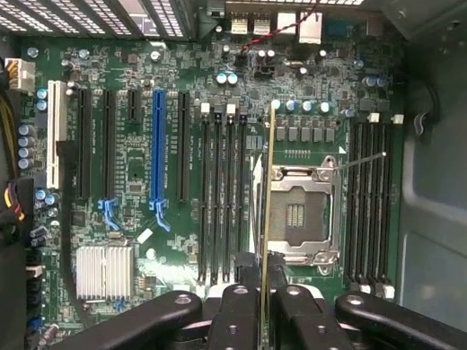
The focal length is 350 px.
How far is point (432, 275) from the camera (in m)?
0.263
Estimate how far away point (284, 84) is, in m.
0.299
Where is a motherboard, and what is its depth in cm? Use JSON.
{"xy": [166, 124], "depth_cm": 29.6}
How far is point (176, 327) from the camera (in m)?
0.092
